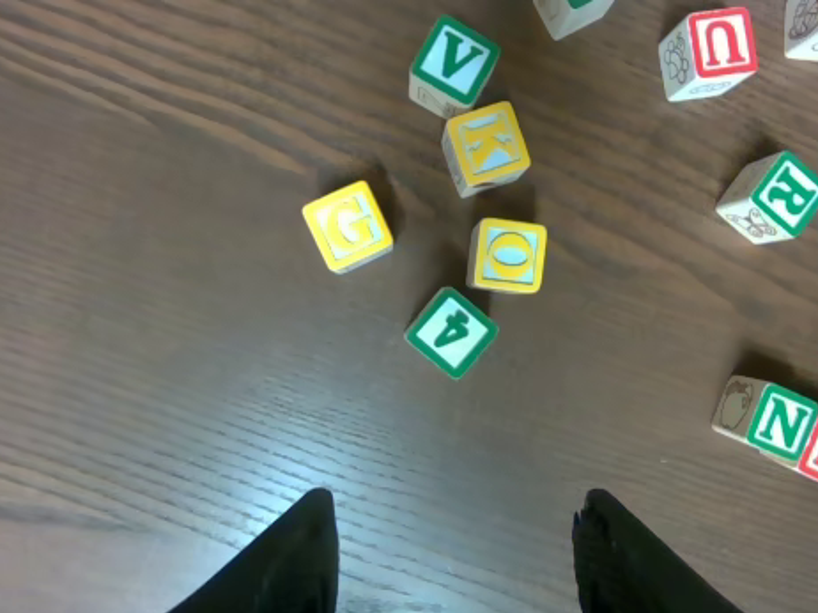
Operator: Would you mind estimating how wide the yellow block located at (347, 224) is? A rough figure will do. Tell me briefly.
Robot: Maybe 3cm.
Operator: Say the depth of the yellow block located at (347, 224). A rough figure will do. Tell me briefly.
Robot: Estimated at 24cm.
